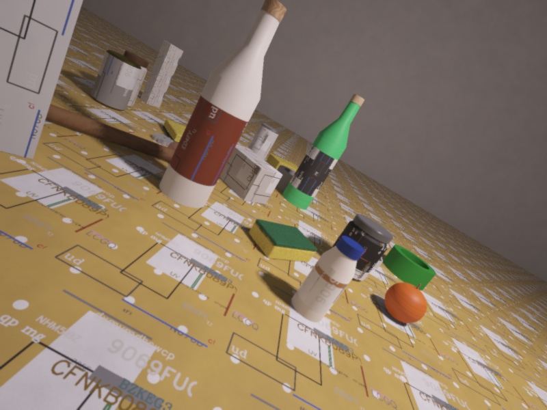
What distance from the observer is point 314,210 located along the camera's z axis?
850 mm

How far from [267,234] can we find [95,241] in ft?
0.75

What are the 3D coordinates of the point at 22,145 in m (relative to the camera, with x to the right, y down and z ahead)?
(-0.281, -0.067, 0.345)

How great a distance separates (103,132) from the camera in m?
0.50

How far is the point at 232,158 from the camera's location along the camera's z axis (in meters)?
0.64

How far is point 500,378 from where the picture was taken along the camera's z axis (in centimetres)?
50.8

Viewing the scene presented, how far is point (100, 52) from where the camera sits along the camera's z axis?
1.32m

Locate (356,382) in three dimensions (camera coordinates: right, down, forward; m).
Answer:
(0.084, 0.179, 0.312)

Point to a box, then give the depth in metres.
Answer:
[250, 175], 0.608 metres

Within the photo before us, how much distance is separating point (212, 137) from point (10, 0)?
23.2 centimetres

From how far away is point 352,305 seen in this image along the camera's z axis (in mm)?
458

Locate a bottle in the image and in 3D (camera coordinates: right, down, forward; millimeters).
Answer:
[327,279], at (61, 85, 349)

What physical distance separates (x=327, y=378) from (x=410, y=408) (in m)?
0.10

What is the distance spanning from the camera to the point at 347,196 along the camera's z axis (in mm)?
1403

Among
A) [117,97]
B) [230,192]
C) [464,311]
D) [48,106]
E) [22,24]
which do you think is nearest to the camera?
[22,24]

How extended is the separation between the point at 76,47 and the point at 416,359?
1394 millimetres

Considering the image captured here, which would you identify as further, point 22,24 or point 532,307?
point 532,307

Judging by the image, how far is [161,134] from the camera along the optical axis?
26.60 inches

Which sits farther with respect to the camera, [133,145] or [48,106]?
[133,145]
